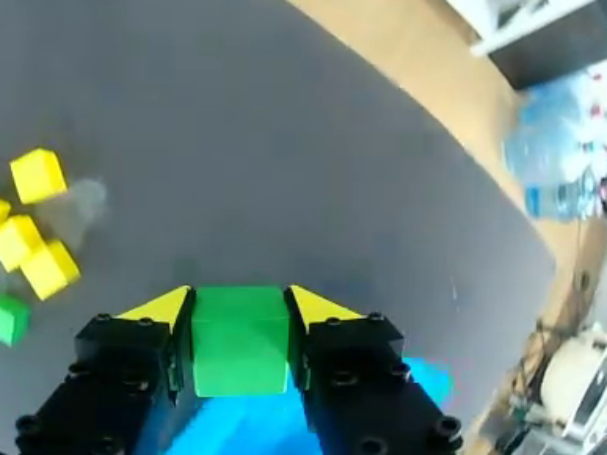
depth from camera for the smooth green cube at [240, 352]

Approximately 0.102 metres

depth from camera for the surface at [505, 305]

Approximately 0.349 metres

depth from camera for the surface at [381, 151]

Approximately 0.275 metres

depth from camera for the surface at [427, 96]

Approximately 1.114 metres

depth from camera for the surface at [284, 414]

Approximately 0.273 metres

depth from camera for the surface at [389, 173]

Approximately 0.279 metres

